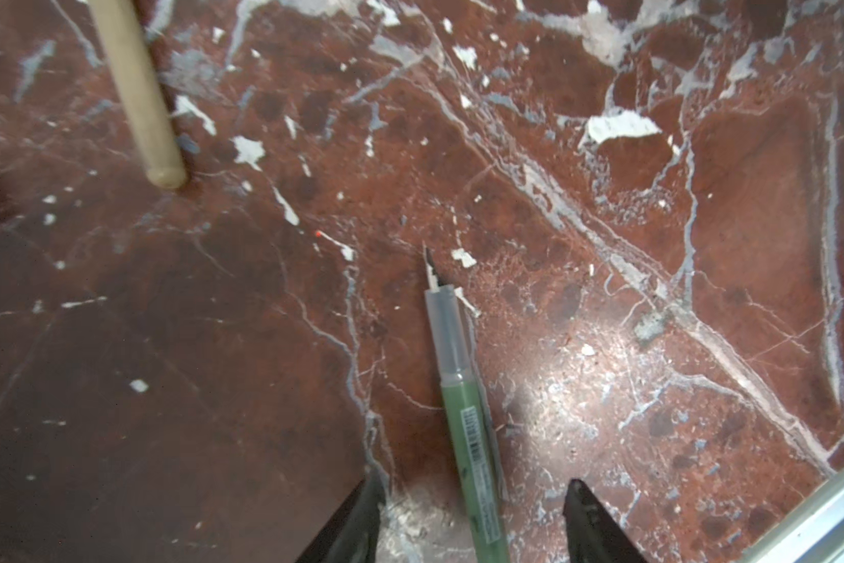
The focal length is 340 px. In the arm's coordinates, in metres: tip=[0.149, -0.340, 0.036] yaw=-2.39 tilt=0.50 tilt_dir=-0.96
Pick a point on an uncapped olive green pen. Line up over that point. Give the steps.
Uncapped olive green pen: pixel (469, 440)
Spot straight below the gripper: (462, 461)
Gap right in the picture ≈ 0.002 m
Gap up in the picture ≈ 0.006 m
Picture right, in the arm's axes = (cos(yaw), sin(yaw)) = (cos(-2.39), sin(-2.39)) = (-0.731, -0.683)
Picture up, in the arm's axes = (-sin(yaw), cos(yaw)) = (0.683, -0.731)
Move = gap right * picture right + gap up * picture up = 0.002 * (-0.731, -0.683) + 0.006 * (0.683, -0.731) = (0.003, -0.006) m
New position = tip + move = (0.149, -0.340) + (0.003, -0.006) = (0.152, -0.346) m
Distance to move = sqrt(0.003^2 + (-0.006)^2) = 0.007 m
Lined up before moving (within 0.02 m)? 0.007 < 0.02, so yes
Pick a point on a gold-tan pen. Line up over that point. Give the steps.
Gold-tan pen: pixel (137, 90)
Spot straight below the gripper: (462, 461)
Gap right in the picture ≈ -0.103 m
Gap up in the picture ≈ 0.114 m
Picture right, in the arm's axes = (cos(yaw), sin(yaw)) = (cos(-2.39), sin(-2.39)) = (-0.731, -0.683)
Picture up, in the arm's axes = (-sin(yaw), cos(yaw)) = (0.683, -0.731)
Move = gap right * picture right + gap up * picture up = -0.103 * (-0.731, -0.683) + 0.114 * (0.683, -0.731) = (0.153, -0.013) m
New position = tip + move = (0.149, -0.340) + (0.153, -0.013) = (0.302, -0.353) m
Distance to move = sqrt(0.153^2 + (-0.013)^2) = 0.154 m
Lined up before moving (within 0.02 m)? 0.154 >= 0.02, so no
